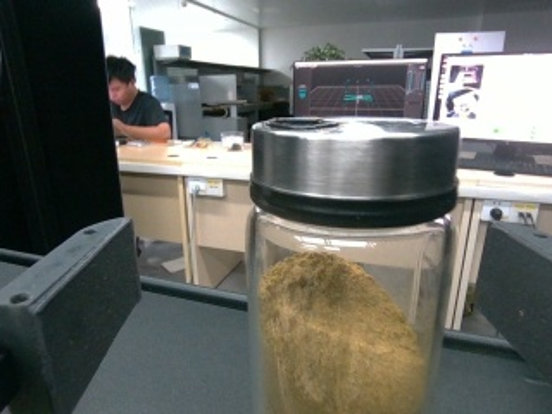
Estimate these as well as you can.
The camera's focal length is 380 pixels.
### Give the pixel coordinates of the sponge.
no sponge in this image

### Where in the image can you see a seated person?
(133, 99)

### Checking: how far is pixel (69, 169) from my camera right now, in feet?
4.2 feet

